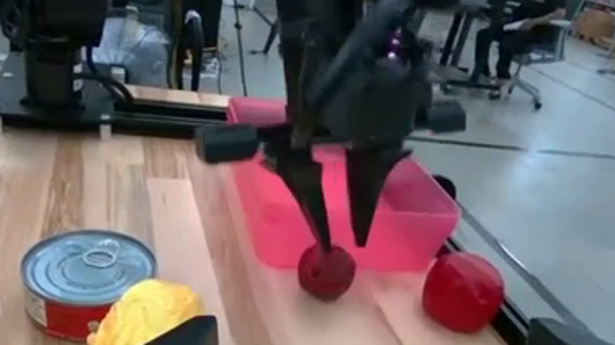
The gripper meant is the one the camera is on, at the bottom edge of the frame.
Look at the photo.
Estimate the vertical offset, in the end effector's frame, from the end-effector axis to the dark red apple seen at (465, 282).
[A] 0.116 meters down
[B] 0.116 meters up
[A] 0.116 meters down
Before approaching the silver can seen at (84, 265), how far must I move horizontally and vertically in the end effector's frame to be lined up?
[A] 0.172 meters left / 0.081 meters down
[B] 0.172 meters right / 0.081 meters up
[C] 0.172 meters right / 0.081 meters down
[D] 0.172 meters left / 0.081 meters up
[A] 0.172 meters left / 0.081 meters down
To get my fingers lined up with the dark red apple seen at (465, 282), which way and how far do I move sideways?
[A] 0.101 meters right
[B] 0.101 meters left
[A] 0.101 meters right
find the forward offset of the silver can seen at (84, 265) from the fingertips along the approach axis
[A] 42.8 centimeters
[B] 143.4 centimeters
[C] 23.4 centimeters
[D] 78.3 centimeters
[C] 23.4 centimeters
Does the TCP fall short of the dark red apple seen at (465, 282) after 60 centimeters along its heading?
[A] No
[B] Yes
[A] No
